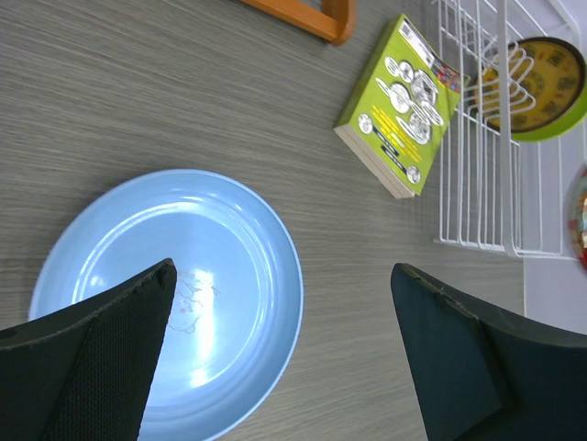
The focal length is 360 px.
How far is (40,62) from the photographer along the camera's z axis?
23.3 cm

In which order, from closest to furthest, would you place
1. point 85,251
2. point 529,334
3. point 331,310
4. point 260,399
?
point 529,334
point 85,251
point 260,399
point 331,310

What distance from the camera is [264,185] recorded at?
33.5cm

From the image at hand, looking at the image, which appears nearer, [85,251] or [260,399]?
[85,251]

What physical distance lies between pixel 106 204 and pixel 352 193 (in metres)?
0.259

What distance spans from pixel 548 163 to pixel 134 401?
89.6 cm

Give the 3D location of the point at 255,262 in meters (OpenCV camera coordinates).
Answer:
(-0.034, 0.035, 0.316)

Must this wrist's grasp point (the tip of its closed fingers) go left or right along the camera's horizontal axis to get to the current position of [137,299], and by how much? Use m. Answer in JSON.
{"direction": "left", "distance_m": 0.045}

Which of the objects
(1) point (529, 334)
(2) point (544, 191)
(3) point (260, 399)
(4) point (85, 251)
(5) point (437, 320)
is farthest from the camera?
(2) point (544, 191)

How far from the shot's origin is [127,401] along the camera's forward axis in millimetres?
102

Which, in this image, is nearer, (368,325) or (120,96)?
(120,96)

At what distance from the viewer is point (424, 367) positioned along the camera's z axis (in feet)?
0.375

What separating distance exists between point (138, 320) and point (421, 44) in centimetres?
48.6

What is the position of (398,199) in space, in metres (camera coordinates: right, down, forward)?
(0.133, -0.029, 0.460)

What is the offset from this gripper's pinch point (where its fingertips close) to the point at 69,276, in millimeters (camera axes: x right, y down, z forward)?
(-137, 15, 73)

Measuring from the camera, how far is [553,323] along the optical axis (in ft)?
2.363

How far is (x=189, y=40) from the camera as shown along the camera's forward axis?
0.975 feet

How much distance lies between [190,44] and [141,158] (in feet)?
0.353

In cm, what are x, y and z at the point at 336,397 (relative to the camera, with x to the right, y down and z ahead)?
(4.4, 18.3, 37.6)

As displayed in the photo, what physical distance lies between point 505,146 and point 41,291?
0.460m

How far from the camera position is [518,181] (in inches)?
27.37

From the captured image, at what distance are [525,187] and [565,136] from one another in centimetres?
14.5

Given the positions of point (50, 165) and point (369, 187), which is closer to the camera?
point (50, 165)

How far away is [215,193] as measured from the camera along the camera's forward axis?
11.24 inches

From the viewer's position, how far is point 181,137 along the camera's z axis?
289 mm

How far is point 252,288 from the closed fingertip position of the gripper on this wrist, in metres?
0.172

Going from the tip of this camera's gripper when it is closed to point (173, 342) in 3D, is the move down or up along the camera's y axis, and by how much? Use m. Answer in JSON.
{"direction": "down", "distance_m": 0.072}
